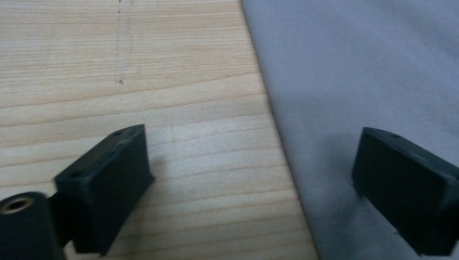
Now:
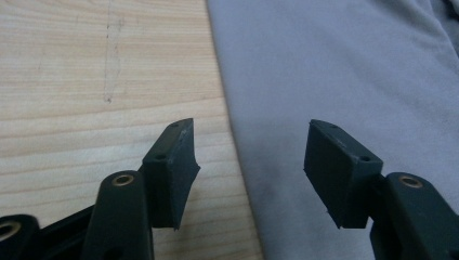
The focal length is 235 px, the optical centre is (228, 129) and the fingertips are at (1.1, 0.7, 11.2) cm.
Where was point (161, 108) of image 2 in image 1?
[179, 89]
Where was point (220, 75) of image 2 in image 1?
[250, 48]
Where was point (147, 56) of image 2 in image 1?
[163, 31]
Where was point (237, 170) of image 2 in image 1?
[277, 159]
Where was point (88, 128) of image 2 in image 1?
[98, 113]
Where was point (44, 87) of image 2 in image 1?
[53, 69]
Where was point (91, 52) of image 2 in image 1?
[102, 29]
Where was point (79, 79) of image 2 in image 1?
[89, 60]
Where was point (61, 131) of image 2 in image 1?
[70, 117]
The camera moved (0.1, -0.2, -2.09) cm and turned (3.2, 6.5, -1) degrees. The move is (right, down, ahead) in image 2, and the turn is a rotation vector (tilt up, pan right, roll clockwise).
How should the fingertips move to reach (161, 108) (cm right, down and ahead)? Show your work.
Same point in image 1: (179, 89)
Lens distortion: small
With the camera's turn undone = (179, 89) rotated by (-3.2, -6.5, 1) degrees = (152, 100)
Parallax in x = 152 - 161 = -9 px, too small to triangulate
Depth by eye: about 13.5 cm
Right of the camera = (x - centre x) * depth / focal length = (161 - 228) * 13.5 / 235 = -3.8 cm
Down from the camera = (y - centre y) * depth / focal length = (108 - 129) * 13.5 / 235 = -1.2 cm
Offset = (right, down, depth) - fingertips = (-3.8, -1.2, 13.5) - (1.1, 0.7, 11.2) = (-4.9, -1.9, 2.3) cm
Between the fingers? no
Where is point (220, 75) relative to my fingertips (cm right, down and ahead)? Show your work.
Same point in image 1: (250, 48)
Lens distortion: small
With the camera's turn undone = (250, 48) rotated by (-3.2, -6.5, 1) degrees = (224, 63)
Parallax in y = 63 - 75 = -12 px
Pixels from centre = 63 - 129 = -66 px
Depth = (focal length * move down - pixels from centre * move ahead) / parallax = (235 * (-0.2) - (-66) * (-2.09)) / (-12) = (-47 - 137.94) / (-12) = -184.94 / (-12) = 15.4 cm
Right of the camera = (x - centre x) * depth / focal length = (220 - 228) * 15.4 / 235 = -0.5 cm
Down from the camera = (y - centre y) * depth / focal length = (75 - 129) * 15.4 / 235 = -3.5 cm
Offset = (right, down, depth) - fingertips = (-0.5, -3.5, 15.4) - (1.1, 0.7, 11.2) = (-1.6, -4.2, 4.2) cm
Between the fingers? no
